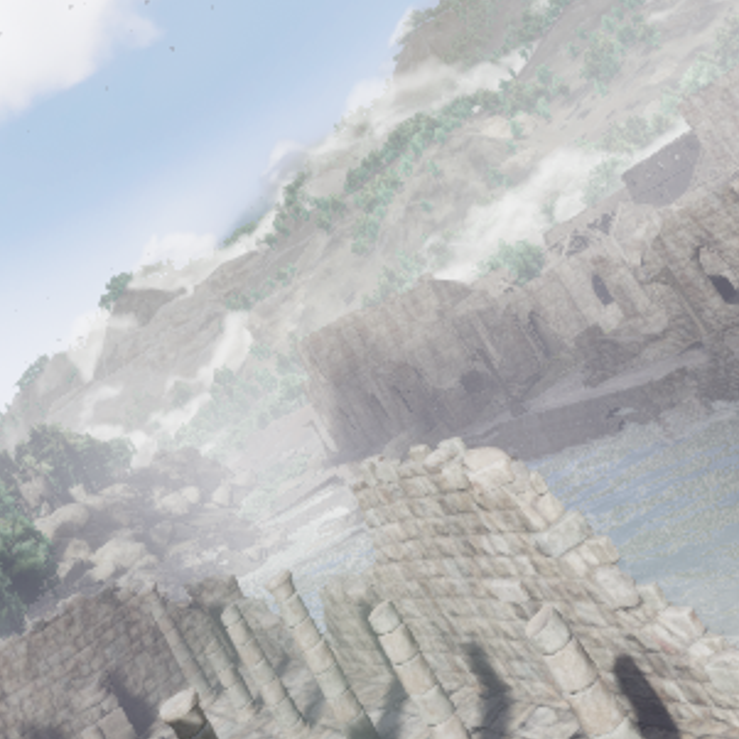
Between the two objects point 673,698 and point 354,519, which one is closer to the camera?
point 673,698

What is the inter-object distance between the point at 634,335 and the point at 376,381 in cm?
2427

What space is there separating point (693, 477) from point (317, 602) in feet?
64.2

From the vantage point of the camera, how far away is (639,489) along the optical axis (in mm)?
35276

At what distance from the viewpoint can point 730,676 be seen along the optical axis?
39.4ft

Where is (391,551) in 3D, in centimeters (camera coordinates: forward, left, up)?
(1718, -28, -379)

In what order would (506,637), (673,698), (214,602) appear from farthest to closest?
(214,602), (506,637), (673,698)

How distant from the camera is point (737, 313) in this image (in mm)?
43784

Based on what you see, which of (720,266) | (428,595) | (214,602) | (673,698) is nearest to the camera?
(673,698)

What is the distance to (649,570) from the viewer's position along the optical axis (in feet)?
91.2

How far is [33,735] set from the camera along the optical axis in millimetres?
23825

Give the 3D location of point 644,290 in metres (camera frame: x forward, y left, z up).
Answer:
(54.28, -16.71, 5.14)

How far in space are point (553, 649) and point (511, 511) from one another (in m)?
3.85

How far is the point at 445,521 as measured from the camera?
600 inches

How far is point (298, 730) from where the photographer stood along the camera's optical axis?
61.3 feet

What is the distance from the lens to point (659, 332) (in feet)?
155

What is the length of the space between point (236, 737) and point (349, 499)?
1987 inches

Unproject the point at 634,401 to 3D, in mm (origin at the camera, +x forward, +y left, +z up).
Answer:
(43414, -12775, -1495)

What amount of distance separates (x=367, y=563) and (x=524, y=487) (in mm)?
33974

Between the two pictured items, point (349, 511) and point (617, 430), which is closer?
point (617, 430)

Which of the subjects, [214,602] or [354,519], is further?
[354,519]

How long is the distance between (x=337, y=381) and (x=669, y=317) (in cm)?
3949

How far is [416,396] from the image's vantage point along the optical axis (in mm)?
66913
